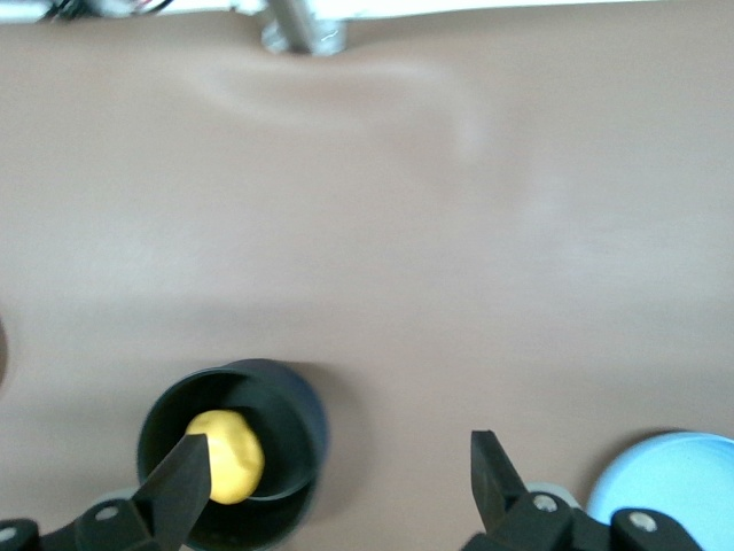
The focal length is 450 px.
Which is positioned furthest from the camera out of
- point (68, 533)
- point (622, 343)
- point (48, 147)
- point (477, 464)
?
point (48, 147)

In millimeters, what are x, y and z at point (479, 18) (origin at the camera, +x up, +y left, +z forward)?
(274, -117, 467)

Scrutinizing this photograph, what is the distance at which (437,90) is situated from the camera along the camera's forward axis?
0.47 m

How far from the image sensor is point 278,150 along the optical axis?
0.49m

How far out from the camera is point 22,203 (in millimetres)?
516

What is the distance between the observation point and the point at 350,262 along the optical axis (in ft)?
1.57

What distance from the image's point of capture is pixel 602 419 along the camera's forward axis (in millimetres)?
450

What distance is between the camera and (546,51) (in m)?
0.46

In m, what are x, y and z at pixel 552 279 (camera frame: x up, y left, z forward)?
(-0.002, -0.188, 0.458)

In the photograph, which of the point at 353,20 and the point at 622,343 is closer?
the point at 622,343

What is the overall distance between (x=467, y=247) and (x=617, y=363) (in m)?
0.19

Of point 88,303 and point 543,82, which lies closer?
point 543,82

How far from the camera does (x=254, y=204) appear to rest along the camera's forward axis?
1.606 feet

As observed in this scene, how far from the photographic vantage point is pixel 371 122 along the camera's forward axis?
47.8 cm

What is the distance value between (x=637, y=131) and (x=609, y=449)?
326 mm

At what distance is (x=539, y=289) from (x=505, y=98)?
204 millimetres

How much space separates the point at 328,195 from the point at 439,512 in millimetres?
356
